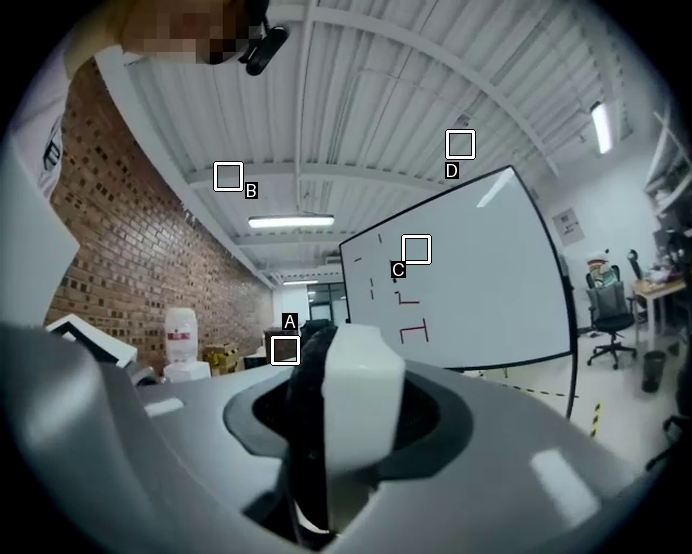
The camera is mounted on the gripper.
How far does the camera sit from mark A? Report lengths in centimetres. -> 204 cm
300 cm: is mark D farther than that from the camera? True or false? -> false
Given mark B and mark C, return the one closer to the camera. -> mark C
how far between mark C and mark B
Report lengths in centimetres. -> 207 cm
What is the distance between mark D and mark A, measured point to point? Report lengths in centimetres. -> 359 cm
